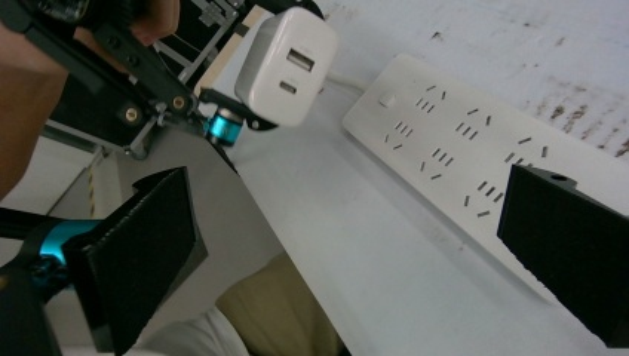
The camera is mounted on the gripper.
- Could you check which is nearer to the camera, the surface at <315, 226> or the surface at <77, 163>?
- the surface at <315, 226>
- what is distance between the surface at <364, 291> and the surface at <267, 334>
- 23.4 cm
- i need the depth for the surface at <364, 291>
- 26.7 cm
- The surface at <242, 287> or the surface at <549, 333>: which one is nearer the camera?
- the surface at <549, 333>
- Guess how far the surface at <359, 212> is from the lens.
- 29.4 cm
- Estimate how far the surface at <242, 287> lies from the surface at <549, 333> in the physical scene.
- 40.6 cm
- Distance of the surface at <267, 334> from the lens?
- 43.9 cm
